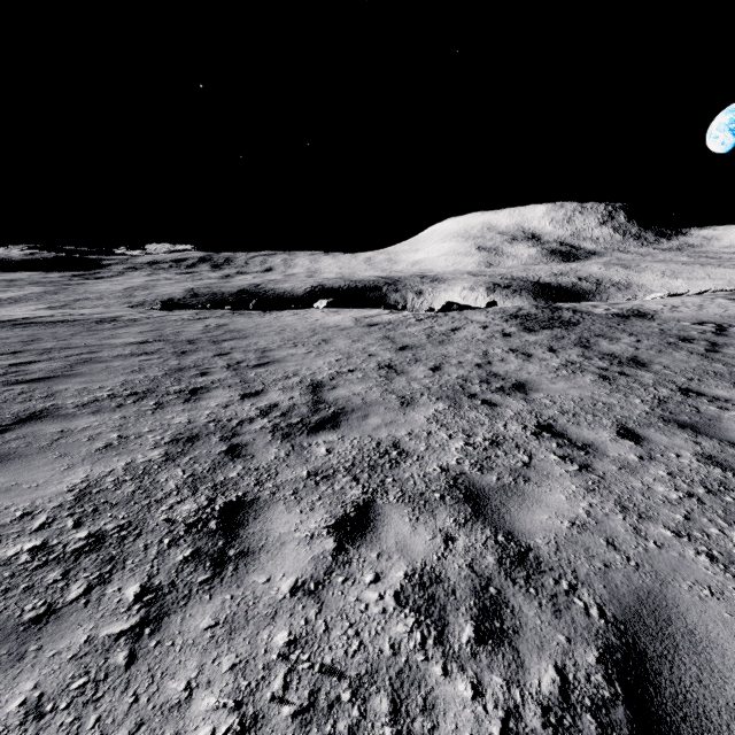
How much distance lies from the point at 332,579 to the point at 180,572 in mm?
1027

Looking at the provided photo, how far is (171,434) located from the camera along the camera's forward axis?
4699mm

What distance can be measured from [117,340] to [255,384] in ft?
24.1

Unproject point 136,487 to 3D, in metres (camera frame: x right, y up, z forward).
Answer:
(-2.19, -1.14, 3.48)

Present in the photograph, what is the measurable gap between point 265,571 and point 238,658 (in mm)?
609

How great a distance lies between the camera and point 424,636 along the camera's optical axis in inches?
80.4

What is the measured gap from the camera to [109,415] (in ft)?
17.2

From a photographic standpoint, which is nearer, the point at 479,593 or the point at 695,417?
the point at 479,593

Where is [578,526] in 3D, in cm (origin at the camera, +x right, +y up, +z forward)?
(173, -130, 301)

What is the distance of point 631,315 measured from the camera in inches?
648

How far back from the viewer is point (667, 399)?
661 cm

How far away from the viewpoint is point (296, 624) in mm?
2109

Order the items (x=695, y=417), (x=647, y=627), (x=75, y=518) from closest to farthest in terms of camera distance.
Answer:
(x=647, y=627) → (x=75, y=518) → (x=695, y=417)

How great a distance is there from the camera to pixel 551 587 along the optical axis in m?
2.39

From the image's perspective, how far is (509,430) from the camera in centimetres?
504

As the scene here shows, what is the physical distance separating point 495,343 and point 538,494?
27.7ft

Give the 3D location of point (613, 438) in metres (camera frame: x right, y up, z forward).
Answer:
(3.23, -0.93, 4.82)

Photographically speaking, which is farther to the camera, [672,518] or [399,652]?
[672,518]

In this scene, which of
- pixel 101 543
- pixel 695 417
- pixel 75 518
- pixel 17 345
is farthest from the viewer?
pixel 17 345

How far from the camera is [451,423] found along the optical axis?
5.30m

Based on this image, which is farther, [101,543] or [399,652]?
[101,543]

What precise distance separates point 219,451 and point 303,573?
2.26m

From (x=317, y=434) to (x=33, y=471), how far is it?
2.94 metres
